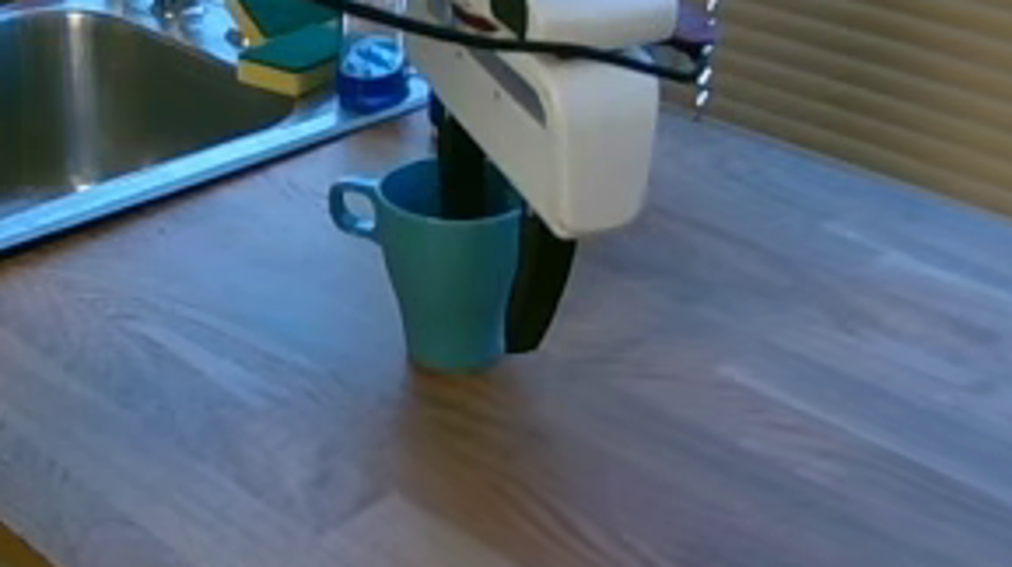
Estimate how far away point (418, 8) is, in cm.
68.9
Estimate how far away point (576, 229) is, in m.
0.568
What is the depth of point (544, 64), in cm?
54.1
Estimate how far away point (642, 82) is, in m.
0.546
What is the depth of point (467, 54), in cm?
63.6
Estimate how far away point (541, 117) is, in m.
0.575
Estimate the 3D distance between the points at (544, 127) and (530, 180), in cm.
2.9
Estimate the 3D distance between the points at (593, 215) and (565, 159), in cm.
3.0
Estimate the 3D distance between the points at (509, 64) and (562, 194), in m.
0.075
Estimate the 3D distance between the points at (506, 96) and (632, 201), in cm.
7.8
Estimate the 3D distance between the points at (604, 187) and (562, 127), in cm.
3.3
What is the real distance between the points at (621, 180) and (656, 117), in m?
0.028
